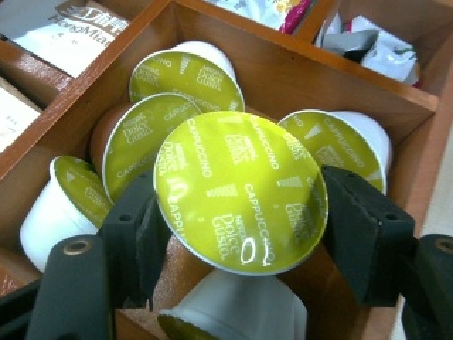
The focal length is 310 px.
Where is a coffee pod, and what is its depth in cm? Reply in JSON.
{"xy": [241, 308], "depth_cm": 9.0}
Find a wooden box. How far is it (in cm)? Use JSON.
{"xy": [295, 78], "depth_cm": 13.8}
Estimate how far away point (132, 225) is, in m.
0.068
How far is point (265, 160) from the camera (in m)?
0.085
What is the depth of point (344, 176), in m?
0.085
